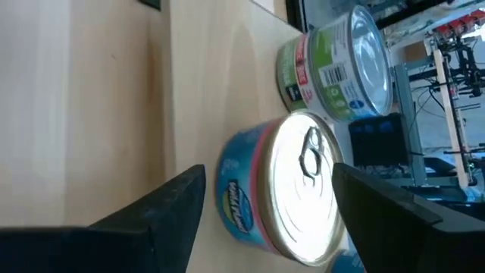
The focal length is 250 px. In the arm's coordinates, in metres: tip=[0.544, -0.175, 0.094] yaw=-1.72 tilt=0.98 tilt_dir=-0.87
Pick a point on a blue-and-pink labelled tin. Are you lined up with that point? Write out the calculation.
Blue-and-pink labelled tin: pixel (280, 186)
Where the gripper would land if lowered straight down: (166, 191)
Gap right in the picture: about 0.015 m
Gap up in the picture: about -0.002 m
Picture right, in the arm's axes = (cos(yaw), sin(yaw)) = (cos(-1.72), sin(-1.72)) = (-0.149, -0.989)
Picture up, in the arm's axes = (-sin(yaw), cos(yaw)) = (0.989, -0.149)
Move = gap right * picture right + gap up * picture up = 0.015 * (-0.149, -0.989) + (-0.002) * (0.989, -0.149) = (-0.004, -0.015) m
New position = tip + move = (0.544, -0.175) + (-0.004, -0.015) = (0.540, -0.190) m
Distance to move = sqrt((-0.004)^2 + (-0.015)^2) = 0.016 m
Lined up (within 0.02 m)? 0.016 < 0.02, so yes
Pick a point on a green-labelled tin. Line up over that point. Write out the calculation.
Green-labelled tin: pixel (333, 64)
Where the gripper would land if lowered straight down: (166, 191)
Gap right in the picture: about 0.062 m
Gap up in the picture: about 0.083 m
Picture right, in the arm's axes = (cos(yaw), sin(yaw)) = (cos(-1.72), sin(-1.72)) = (-0.149, -0.989)
Picture up, in the arm's axes = (-sin(yaw), cos(yaw)) = (0.989, -0.149)
Move = gap right * picture right + gap up * picture up = 0.062 * (-0.149, -0.989) + 0.083 * (0.989, -0.149) = (0.073, -0.074) m
New position = tip + move = (0.544, -0.175) + (0.073, -0.074) = (0.617, -0.249) m
Distance to move = sqrt(0.073^2 + (-0.074)^2) = 0.104 m
Lined up before the move (within 0.02 m)? 0.104 >= 0.02, so no
